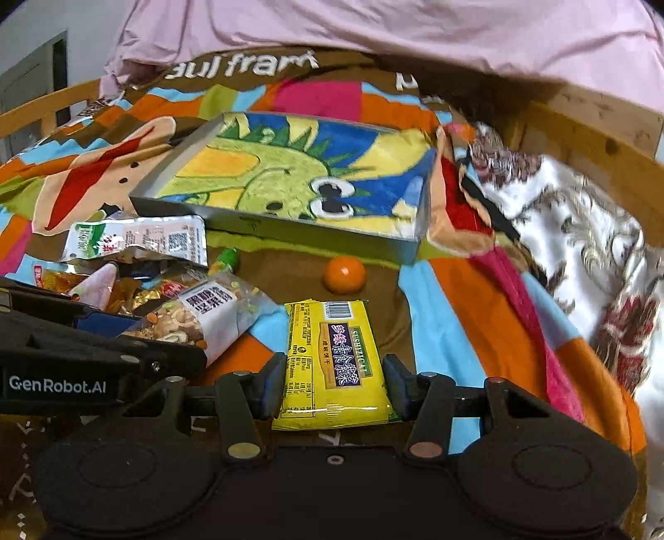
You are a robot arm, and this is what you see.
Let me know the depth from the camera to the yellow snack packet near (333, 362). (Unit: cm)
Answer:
13.6
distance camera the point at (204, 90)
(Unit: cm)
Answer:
46.2
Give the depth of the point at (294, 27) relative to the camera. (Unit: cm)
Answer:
50.3
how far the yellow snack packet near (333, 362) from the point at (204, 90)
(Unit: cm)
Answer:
57.2
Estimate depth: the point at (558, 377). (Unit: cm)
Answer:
13.5
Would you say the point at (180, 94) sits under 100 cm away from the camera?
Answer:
yes
